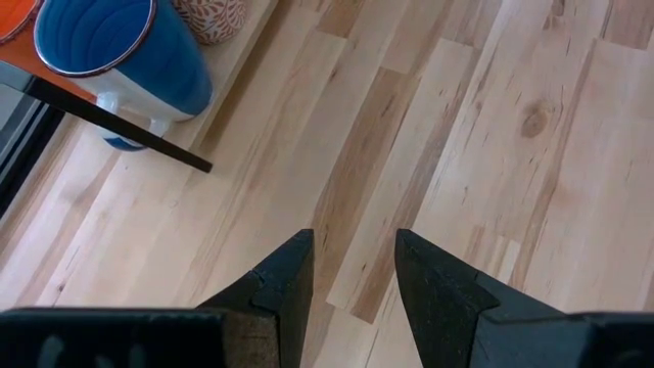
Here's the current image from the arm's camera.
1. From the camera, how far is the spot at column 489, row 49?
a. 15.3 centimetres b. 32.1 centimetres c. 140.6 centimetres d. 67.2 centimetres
b
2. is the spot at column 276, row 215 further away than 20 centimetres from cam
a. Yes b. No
a
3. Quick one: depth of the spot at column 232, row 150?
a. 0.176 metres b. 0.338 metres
b
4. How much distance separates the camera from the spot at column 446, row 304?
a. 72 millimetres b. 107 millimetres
a
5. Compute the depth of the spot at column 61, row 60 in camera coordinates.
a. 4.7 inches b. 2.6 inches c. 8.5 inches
c
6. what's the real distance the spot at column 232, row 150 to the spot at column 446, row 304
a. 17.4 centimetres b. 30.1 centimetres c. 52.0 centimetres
b
